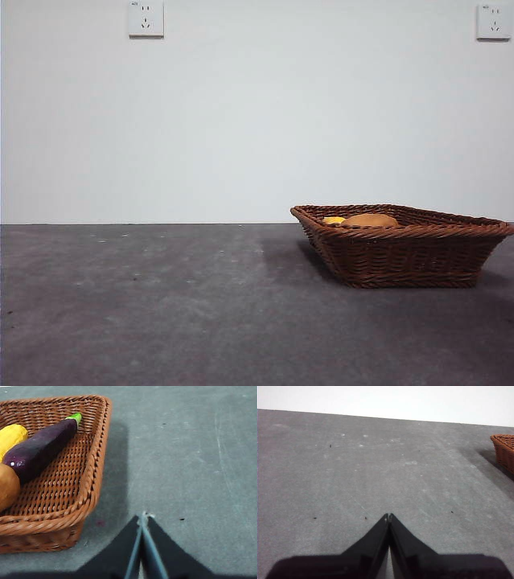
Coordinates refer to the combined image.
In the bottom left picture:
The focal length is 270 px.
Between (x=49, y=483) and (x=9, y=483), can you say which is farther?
(x=49, y=483)

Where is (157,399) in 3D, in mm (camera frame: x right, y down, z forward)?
(63, -184, 584)

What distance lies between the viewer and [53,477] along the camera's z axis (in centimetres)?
35.3

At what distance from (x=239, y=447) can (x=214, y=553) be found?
207 millimetres

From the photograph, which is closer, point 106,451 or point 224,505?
point 224,505

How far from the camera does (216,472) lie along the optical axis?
0.35 metres

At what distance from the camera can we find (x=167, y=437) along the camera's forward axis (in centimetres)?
44.0

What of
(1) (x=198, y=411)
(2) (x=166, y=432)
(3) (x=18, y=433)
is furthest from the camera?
(1) (x=198, y=411)

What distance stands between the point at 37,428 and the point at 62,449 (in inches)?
3.00

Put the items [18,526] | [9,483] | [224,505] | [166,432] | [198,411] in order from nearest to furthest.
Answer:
1. [18,526]
2. [9,483]
3. [224,505]
4. [166,432]
5. [198,411]

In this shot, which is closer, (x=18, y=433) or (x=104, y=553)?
(x=104, y=553)

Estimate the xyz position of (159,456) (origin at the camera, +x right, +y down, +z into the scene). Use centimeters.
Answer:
(4.7, -3.8, 39.8)

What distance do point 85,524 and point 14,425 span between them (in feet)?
0.64

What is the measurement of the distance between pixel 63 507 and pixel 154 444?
188 mm

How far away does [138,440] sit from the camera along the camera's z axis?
0.44m

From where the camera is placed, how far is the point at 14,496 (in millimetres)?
291

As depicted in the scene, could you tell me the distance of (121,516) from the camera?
305 mm

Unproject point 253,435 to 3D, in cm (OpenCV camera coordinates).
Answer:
(20.2, -7.7, 42.6)

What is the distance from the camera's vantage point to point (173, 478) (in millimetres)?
352

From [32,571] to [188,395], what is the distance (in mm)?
478

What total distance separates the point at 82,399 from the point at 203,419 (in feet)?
0.71

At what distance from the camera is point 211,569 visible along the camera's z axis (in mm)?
243

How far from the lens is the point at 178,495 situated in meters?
0.33
